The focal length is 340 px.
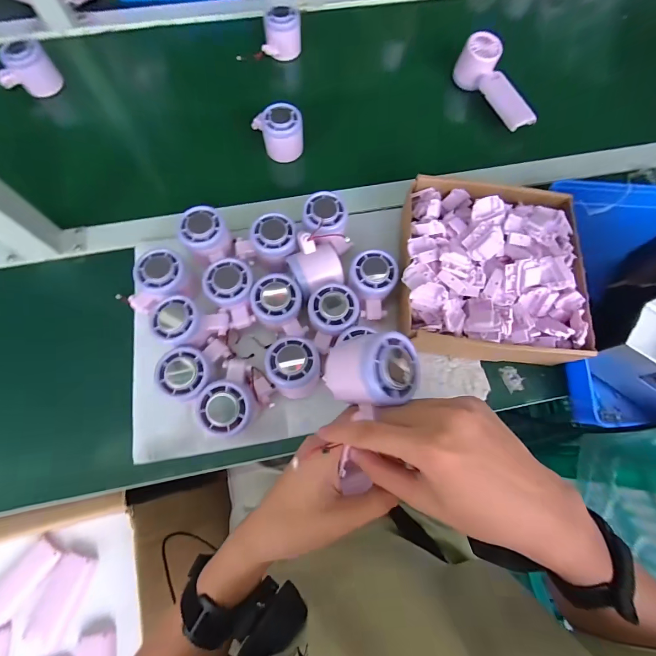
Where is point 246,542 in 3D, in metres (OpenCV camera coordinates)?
(-0.062, 0.163, 0.261)

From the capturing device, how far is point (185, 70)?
75.1 centimetres

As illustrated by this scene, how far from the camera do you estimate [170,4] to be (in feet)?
2.094

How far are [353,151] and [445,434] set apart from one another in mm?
828

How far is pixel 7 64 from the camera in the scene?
0.496m

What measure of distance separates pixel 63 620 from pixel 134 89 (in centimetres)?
91.8

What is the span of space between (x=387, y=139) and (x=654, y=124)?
79.7cm

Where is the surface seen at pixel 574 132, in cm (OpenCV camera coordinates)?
(80.8, -64.4, 112.2)

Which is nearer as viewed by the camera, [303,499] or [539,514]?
[539,514]

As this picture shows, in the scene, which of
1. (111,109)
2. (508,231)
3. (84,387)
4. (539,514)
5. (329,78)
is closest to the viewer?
(539,514)

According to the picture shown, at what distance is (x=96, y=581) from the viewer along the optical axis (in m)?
0.443

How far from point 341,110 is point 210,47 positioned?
312mm

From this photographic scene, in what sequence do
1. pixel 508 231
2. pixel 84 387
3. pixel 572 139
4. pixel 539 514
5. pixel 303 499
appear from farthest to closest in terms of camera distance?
1. pixel 572 139
2. pixel 84 387
3. pixel 508 231
4. pixel 303 499
5. pixel 539 514

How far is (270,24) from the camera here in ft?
1.811

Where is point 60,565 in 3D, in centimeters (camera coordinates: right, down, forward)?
(-34.5, 30.7, 44.1)

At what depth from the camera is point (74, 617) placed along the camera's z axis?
429 millimetres

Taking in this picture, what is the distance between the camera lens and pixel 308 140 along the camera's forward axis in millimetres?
873

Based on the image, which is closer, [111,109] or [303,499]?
[303,499]

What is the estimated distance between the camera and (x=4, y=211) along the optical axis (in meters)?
0.376

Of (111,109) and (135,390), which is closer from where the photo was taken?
(135,390)

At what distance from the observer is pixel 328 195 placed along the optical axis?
0.416 metres

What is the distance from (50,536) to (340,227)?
0.547 m

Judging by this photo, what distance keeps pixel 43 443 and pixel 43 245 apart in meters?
0.318
